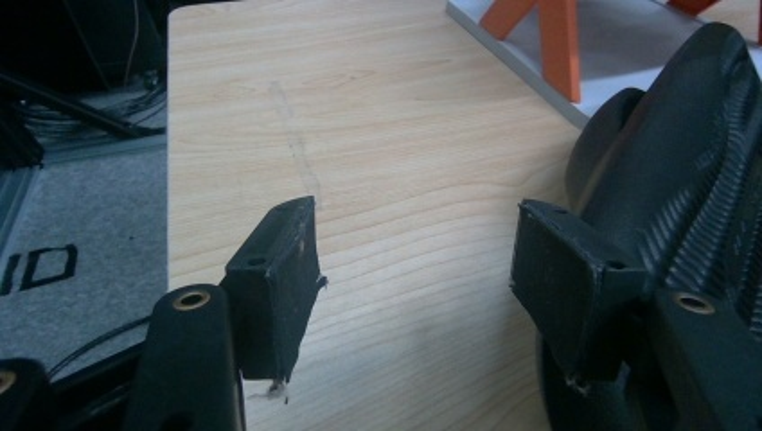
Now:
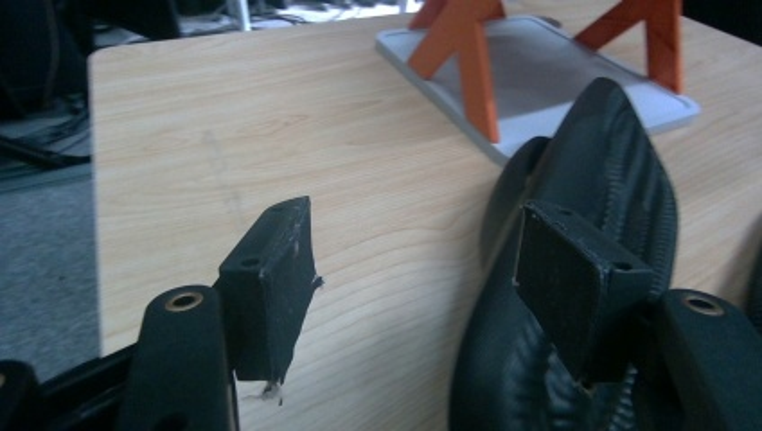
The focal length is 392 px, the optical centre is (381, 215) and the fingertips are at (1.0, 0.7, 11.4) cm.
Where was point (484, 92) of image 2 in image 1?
[567, 49]
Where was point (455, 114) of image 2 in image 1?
[531, 74]
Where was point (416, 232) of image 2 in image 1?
[485, 187]
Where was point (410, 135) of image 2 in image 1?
[481, 94]
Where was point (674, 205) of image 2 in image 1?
out of view
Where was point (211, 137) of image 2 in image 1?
[278, 87]
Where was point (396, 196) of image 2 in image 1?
[465, 151]
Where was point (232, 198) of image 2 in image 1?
[297, 143]
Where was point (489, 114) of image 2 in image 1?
[572, 71]
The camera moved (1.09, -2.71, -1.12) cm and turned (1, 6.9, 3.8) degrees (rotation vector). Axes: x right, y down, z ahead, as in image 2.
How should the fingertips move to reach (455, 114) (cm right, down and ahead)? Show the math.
Match in image 1: (531, 74)
Lens distortion: small
Without the rotation = (531, 74) rotated by (-1, -6.9, -3.8) degrees = (469, 79)
Parallax in y = 79 - 114 = -35 px
Pixels from centre = 79 - 215 = -136 px
Depth = (focal length * move down - pixels from centre * move ahead) / parallax = (392 * (-2.71) - (-136) * (-1.12)) / (-35) = (-1062.32 - 152.32) / (-35) = -1214.64 / (-35) = 34.7 cm
Right of the camera: about 6.6 cm
Down from the camera: about -9.1 cm
From the fingertips = (right, down, depth) - fingertips = (6.6, -9.1, 34.7) - (1.0, 0.7, 11.4) = (5.6, -9.8, 23.3) cm
Is that point where the fingertips would close? no
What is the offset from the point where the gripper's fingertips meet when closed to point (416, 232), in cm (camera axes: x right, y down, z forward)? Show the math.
Match in image 1: (485, 187)
Lens distortion: small
Without the rotation = (485, 187) rotated by (-1, -6.9, -3.8) degrees = (434, 189)
Parallax in y = 189 - 232 = -43 px
Pixels from centre = 189 - 215 = -26 px
Depth = (focal length * move down - pixels from centre * move ahead) / parallax = (392 * (-2.71) - (-26) * (-1.12)) / (-43) = (-1062.32 - 29.12) / (-43) = -1091.44 / (-43) = 25.4 cm
Right of the camera = (x - centre x) * depth / focal length = (416 - 381) * 25.4 / 392 = 2.3 cm
Down from the camera = (y - centre y) * depth / focal length = (232 - 215) * 25.4 / 392 = 1.1 cm
From the fingertips = (right, down, depth) - fingertips = (2.3, 1.1, 25.4) - (1.0, 0.7, 11.4) = (1.3, 0.4, 14.0) cm
Is that point where the fingertips would close? no
